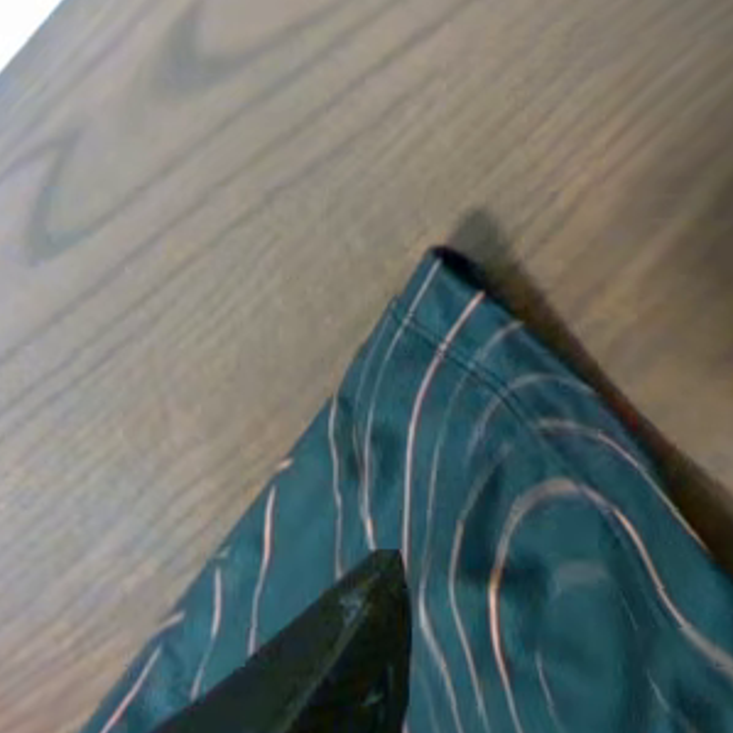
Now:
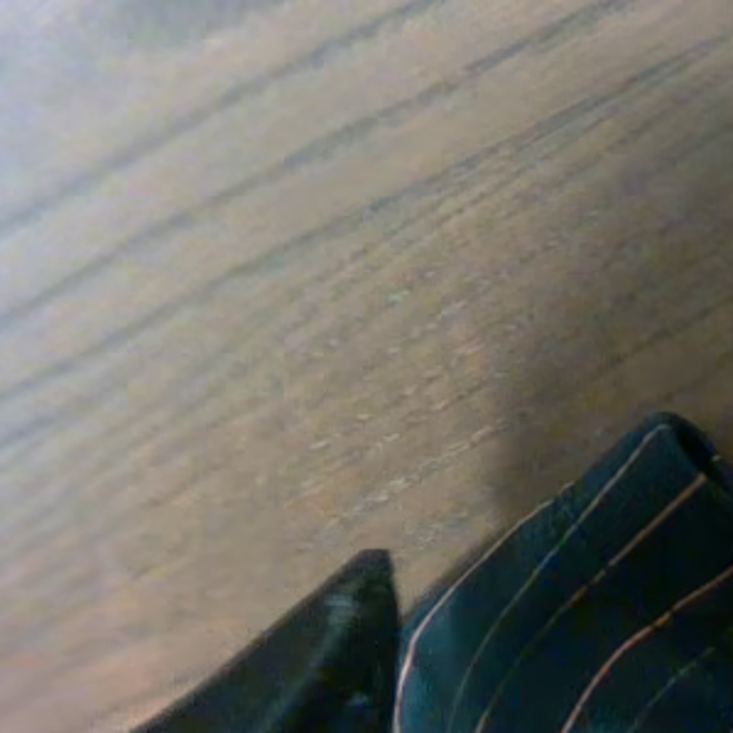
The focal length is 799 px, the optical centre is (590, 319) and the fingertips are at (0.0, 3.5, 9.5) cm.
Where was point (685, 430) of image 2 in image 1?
[458, 263]
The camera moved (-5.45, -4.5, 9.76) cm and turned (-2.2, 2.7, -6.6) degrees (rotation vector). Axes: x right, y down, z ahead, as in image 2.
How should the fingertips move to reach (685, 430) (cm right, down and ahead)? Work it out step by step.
Match in image 1: (458, 263)
Lens distortion: small
Without the rotation = (458, 263) rotated by (2.2, -2.7, 6.6) degrees = (428, 214)
Disparity in x = 428 - 685 = -257 px
Pixels from centre = 428 - 590 = -162 px
Depth = (focal length · move right - pixels from centre · move ahead) / disparity = (799 · (-5.45) - (-162) · 9.76) / (-257) = (-4354.55 - (-1581.12)) / (-257) = -2773.43 / (-257) = 10.8 cm
Right of the camera = (x - centre x) · depth / focal length = (685 - 590) · 10.8 / 799 = 1.3 cm
Down from the camera = (y - centre y) · depth / focal length = (430 - 319) · 10.8 / 799 = 1.5 cm
From the fingertips = (right, down, depth) - fingertips = (1.3, 1.5, 10.8) - (0.0, 3.5, 9.5) = (1.3, -2.0, 1.3) cm
Between the fingers? no
